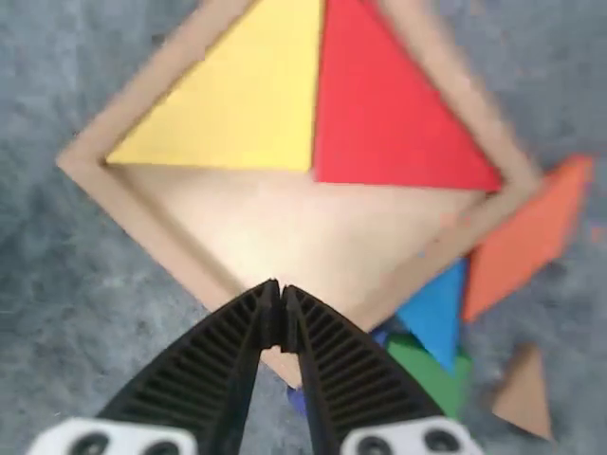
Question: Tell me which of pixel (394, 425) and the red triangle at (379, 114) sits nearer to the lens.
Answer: Pixel (394, 425)

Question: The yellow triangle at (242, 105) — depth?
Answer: ~145 mm

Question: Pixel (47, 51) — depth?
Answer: ~142 mm

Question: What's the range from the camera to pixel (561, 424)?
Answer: ~188 mm

